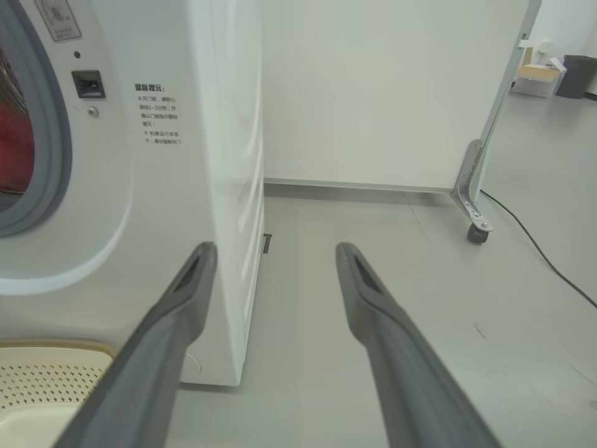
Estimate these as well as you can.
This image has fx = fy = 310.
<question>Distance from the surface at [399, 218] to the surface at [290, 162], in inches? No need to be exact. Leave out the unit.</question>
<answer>15</answer>
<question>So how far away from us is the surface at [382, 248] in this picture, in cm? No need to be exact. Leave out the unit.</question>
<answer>84</answer>
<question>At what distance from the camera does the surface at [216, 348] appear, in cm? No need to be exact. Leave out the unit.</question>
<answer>40</answer>
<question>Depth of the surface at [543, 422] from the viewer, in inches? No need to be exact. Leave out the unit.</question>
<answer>19</answer>
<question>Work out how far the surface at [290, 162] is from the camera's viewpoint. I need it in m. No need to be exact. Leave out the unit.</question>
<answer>0.92</answer>
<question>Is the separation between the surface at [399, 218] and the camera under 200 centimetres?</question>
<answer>yep</answer>
